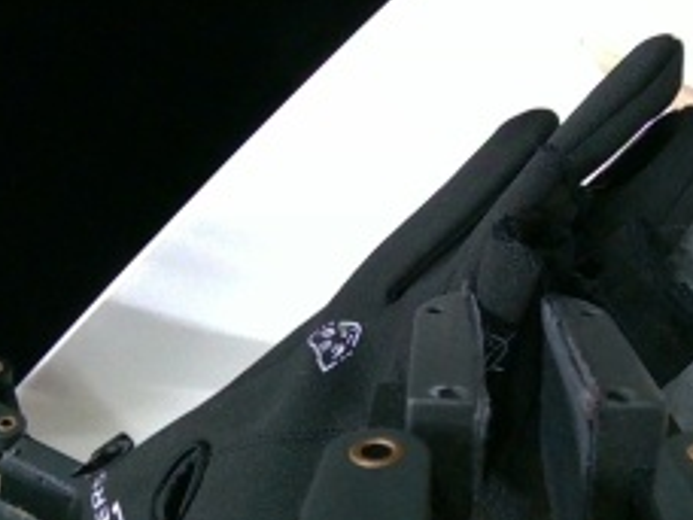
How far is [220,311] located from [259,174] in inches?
2.46

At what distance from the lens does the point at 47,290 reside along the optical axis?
2.688 ft

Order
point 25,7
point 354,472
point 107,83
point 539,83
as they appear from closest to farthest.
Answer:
point 354,472
point 539,83
point 25,7
point 107,83

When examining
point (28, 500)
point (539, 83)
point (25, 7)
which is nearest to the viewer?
point (28, 500)

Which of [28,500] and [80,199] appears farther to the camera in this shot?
[80,199]

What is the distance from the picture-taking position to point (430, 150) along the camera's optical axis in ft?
0.93

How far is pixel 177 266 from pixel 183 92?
20.88 inches

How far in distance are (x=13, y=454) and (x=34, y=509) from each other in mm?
17

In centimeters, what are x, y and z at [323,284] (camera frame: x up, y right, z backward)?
(-1.1, -0.9, -29.9)

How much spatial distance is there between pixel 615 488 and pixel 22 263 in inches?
32.45

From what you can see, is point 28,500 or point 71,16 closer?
point 28,500

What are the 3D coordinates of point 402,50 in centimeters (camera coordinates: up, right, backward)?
(8.0, 2.2, -25.7)

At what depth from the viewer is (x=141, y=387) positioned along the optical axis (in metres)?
0.29

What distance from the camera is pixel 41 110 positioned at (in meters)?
0.73

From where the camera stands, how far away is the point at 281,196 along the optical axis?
0.896 ft

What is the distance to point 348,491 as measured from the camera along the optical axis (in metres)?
0.06

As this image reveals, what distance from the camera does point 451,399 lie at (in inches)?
2.91

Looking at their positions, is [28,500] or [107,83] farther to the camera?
[107,83]

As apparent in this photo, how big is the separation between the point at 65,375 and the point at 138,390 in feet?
0.10

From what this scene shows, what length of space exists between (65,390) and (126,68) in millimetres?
528

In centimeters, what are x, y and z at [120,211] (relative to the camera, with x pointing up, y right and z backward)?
(5.4, -25.4, -80.4)

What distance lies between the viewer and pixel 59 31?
0.70m

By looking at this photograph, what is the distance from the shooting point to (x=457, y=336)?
8.9cm
